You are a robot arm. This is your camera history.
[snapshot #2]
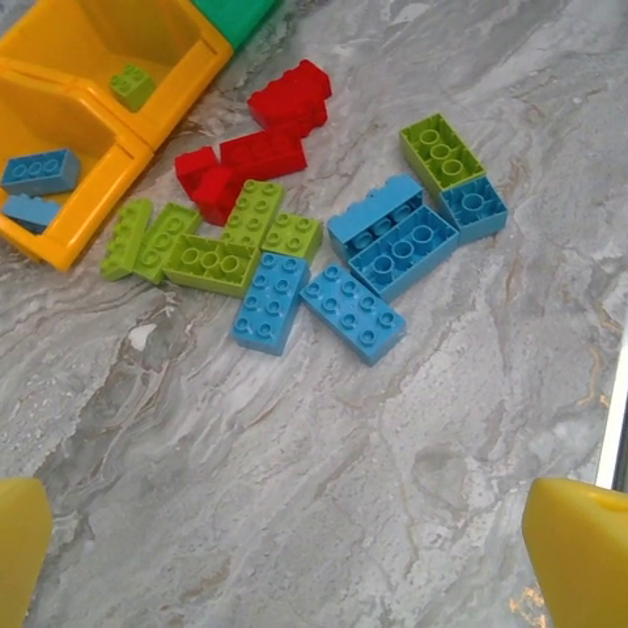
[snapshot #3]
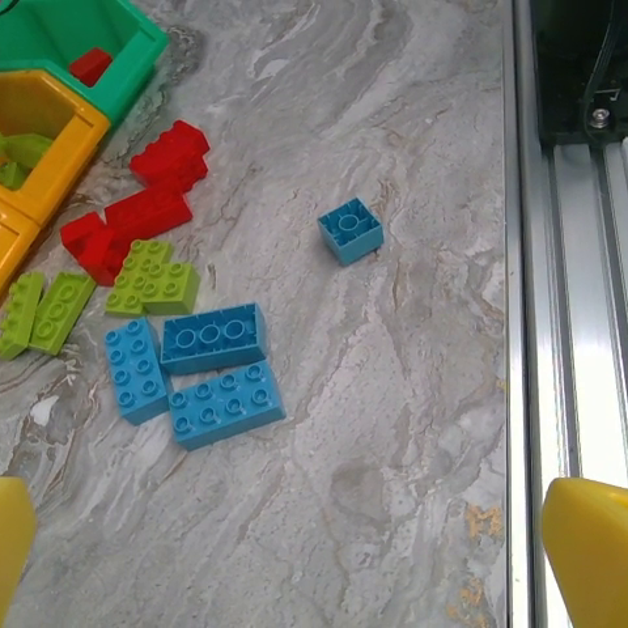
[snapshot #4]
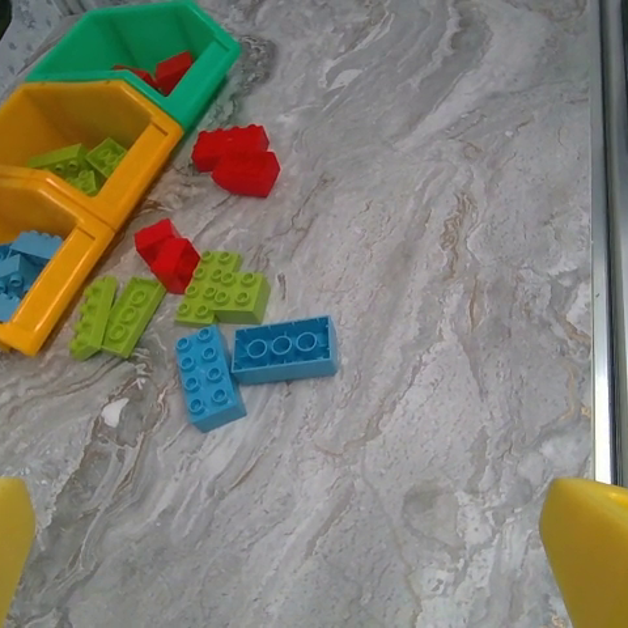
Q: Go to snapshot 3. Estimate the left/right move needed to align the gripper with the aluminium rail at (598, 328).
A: Roughly 17.7 centimetres right.
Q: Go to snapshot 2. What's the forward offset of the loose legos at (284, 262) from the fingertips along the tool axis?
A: The loose legos at (284, 262): 25.1 centimetres.
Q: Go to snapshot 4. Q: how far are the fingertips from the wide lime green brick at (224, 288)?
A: The fingertips are 27.9 centimetres from the wide lime green brick at (224, 288).
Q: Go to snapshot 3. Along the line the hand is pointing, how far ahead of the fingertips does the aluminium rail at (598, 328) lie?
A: Approximately 18.8 centimetres.
